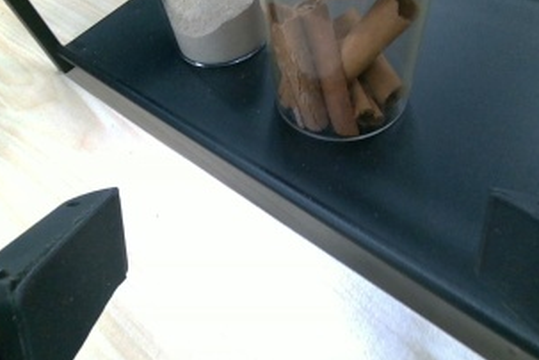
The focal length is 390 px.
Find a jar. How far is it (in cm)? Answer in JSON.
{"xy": [344, 11], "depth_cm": 12.7}
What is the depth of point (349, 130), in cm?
17.3
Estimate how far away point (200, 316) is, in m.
0.15
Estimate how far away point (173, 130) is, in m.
0.21
